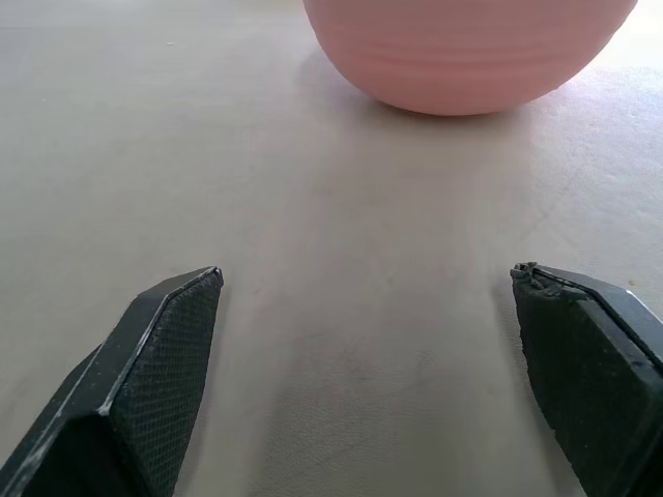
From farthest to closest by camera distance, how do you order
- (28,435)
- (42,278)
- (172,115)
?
1. (172,115)
2. (42,278)
3. (28,435)

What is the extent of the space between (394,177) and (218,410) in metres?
0.093

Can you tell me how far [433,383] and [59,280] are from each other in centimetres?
10.9

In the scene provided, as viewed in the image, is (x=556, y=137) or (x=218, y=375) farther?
(x=556, y=137)

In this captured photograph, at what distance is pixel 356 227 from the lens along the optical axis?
12.6cm

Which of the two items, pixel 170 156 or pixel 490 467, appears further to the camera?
pixel 170 156

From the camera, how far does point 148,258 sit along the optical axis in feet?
0.407

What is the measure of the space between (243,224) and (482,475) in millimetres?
93

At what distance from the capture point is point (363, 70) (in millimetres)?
146

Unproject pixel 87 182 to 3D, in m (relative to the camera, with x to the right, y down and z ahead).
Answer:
(-0.090, -0.025, 0.153)

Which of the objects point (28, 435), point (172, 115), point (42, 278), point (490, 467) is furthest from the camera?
point (172, 115)

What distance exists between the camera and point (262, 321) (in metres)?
0.105

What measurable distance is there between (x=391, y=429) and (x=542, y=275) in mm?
46

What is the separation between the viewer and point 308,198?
0.138 m

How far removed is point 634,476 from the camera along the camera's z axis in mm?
60

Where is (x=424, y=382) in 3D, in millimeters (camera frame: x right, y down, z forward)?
(22, 30, 92)

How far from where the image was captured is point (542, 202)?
13.0 centimetres

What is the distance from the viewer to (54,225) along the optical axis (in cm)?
13.7

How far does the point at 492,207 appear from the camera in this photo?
0.130 metres

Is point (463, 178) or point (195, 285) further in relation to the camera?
point (463, 178)

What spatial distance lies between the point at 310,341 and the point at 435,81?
9.5cm

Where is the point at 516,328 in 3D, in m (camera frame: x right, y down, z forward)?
(0.047, 0.020, 0.100)

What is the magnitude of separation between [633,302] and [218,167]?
133 mm
